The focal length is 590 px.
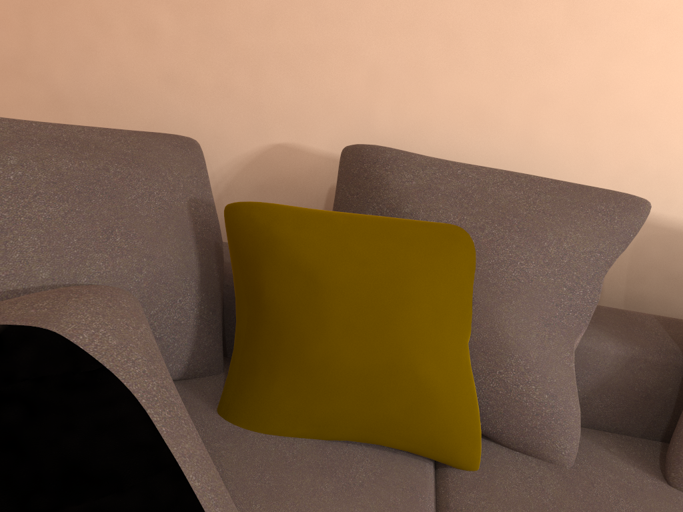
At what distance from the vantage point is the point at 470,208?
4.45ft

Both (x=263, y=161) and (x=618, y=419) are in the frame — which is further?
(x=263, y=161)

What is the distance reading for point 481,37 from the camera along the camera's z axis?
162cm

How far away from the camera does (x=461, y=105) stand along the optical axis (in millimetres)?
1689

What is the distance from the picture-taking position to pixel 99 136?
53.1 inches

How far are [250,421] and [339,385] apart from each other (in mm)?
200

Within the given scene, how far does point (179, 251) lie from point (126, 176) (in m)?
0.19

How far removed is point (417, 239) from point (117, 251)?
616 millimetres

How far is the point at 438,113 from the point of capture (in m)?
1.71

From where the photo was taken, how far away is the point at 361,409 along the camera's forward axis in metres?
1.17

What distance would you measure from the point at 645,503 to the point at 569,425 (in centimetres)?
19

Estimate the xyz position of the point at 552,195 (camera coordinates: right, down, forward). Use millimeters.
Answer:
(497, -142, 1393)

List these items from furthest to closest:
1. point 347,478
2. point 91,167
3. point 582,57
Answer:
point 582,57
point 91,167
point 347,478

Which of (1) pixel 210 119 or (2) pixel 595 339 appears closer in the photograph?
(2) pixel 595 339

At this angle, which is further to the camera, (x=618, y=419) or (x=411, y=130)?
(x=411, y=130)

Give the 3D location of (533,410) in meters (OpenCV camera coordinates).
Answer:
(0.41, 0.33, 1.25)

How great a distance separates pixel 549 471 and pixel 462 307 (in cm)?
38

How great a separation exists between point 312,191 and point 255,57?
43 cm

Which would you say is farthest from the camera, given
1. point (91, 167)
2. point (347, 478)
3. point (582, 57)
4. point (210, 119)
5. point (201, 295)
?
point (210, 119)

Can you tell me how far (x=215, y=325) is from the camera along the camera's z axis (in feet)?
4.63

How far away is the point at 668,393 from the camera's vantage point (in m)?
1.40

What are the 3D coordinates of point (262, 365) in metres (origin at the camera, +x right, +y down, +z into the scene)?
(-0.16, 0.22, 1.20)

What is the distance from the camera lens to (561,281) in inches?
51.1
